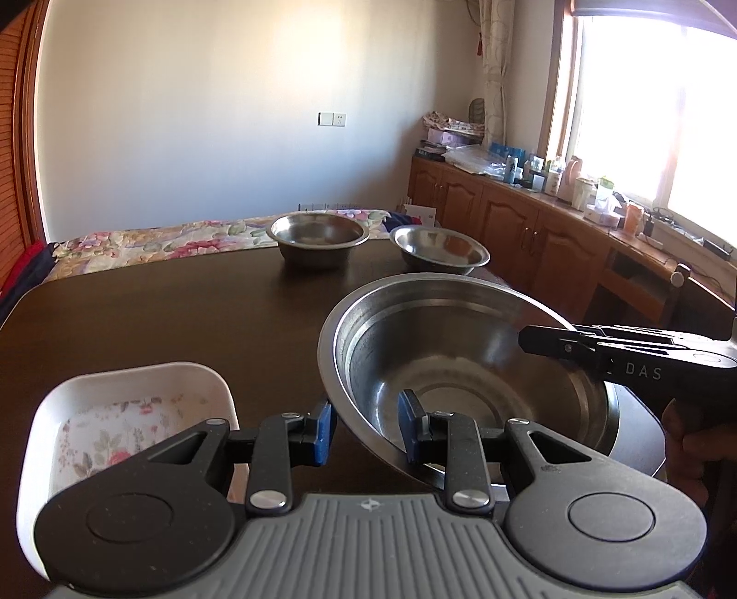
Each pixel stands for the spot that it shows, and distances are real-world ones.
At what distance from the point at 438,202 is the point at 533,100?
899mm

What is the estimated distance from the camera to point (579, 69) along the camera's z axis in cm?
128.5

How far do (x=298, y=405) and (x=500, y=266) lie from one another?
1.56m

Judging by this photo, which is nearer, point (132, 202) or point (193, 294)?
point (193, 294)

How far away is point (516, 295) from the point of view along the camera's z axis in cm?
22.7

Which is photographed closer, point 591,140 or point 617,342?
point 617,342

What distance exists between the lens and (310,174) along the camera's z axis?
199.3 cm

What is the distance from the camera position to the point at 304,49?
1.52 metres

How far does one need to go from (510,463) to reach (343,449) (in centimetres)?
14.6

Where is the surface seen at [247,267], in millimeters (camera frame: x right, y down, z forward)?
(-156, -68, 407)

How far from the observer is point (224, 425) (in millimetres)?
92

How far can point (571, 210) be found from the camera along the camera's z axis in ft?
4.07

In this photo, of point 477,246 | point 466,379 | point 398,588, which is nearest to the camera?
point 398,588

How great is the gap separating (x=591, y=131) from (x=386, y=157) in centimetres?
132.9

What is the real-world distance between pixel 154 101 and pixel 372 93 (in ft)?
4.39

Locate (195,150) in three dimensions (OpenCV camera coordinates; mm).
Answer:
(-1031, -992, 1622)

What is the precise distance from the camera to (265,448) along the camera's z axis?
79 mm

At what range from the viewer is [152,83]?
4.181 feet

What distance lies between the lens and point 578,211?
124.7 centimetres

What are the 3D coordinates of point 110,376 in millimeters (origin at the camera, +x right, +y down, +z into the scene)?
(-181, 38, 184)

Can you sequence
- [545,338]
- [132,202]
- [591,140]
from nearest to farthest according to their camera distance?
1. [545,338]
2. [591,140]
3. [132,202]

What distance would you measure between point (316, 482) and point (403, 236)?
13.68 inches
